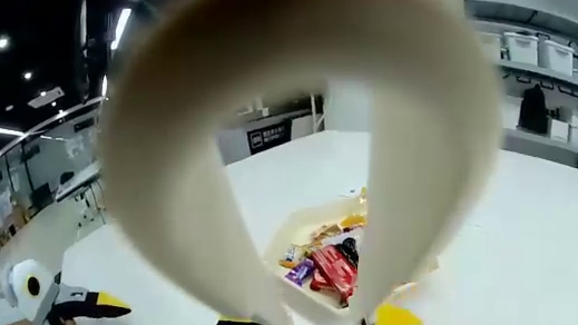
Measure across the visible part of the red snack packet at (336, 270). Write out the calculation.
True span ≈ 3.0 cm
Edges: (326, 281), (347, 261)
Apparent span = √((347 - 326)² + (281 - 261)²) = 29 px
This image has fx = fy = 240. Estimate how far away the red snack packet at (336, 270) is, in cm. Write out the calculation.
Depth = focal length · true span / apparent span = 240 · 3.0 / 29 = 24.8 cm
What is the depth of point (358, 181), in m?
0.530
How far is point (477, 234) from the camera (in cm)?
30.3
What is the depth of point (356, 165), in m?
0.638
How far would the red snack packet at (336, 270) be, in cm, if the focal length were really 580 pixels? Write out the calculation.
Depth = focal length · true span / apparent span = 580 · 3.0 / 29 = 60.0 cm
